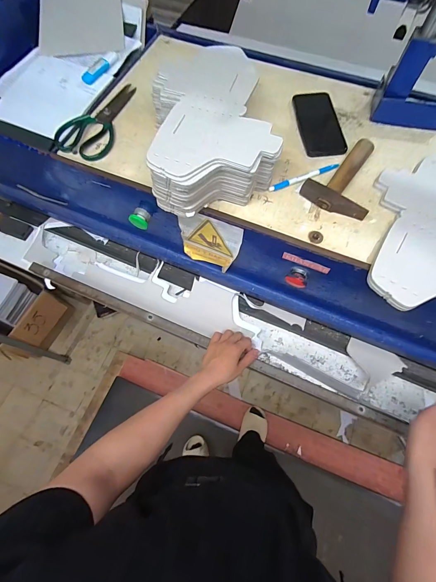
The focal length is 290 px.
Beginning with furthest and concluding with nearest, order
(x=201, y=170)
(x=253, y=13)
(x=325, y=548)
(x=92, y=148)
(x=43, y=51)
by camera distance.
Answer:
1. (x=253, y=13)
2. (x=325, y=548)
3. (x=43, y=51)
4. (x=92, y=148)
5. (x=201, y=170)

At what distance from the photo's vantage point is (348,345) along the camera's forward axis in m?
0.640

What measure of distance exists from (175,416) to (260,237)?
33.3cm

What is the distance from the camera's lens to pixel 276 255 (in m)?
0.511

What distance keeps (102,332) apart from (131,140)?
4.296ft

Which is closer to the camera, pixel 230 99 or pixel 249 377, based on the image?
pixel 230 99

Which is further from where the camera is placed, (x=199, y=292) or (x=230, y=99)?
(x=199, y=292)

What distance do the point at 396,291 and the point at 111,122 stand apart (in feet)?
1.922

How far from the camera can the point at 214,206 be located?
1.617ft

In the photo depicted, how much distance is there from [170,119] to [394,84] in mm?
400

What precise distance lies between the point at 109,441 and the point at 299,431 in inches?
46.47

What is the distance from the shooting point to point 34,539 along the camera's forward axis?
0.235 m

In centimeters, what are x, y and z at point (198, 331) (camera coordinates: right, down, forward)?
(-4.7, 9.8, 69.1)

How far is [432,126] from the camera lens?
21.16 inches

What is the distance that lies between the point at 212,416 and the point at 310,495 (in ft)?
1.795

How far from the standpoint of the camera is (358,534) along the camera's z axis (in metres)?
1.138

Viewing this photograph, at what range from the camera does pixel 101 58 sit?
2.055ft

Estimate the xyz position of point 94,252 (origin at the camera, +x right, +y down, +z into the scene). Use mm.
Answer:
(-325, -102, 758)

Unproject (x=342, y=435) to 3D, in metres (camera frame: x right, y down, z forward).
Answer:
(0.631, 0.731, 1.453)

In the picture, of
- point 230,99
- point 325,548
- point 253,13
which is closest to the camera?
point 230,99

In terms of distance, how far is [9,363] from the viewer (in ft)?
4.983

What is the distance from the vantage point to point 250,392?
5.022 ft

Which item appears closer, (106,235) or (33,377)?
(106,235)
